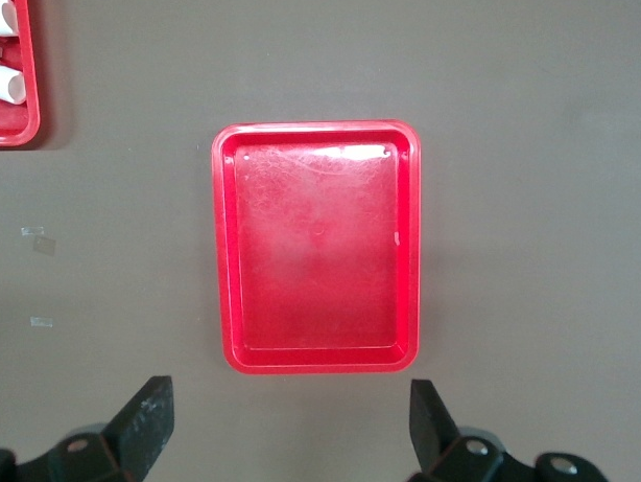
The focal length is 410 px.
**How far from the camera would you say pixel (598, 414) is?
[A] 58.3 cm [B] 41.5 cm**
[A] 58.3 cm

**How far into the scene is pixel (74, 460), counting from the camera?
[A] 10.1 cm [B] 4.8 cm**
[A] 10.1 cm

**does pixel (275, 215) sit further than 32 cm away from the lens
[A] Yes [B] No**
[A] Yes

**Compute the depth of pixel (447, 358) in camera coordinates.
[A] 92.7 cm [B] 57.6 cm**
[B] 57.6 cm

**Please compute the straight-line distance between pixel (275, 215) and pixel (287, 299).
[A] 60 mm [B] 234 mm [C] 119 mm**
[C] 119 mm

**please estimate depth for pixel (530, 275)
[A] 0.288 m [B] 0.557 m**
[B] 0.557 m

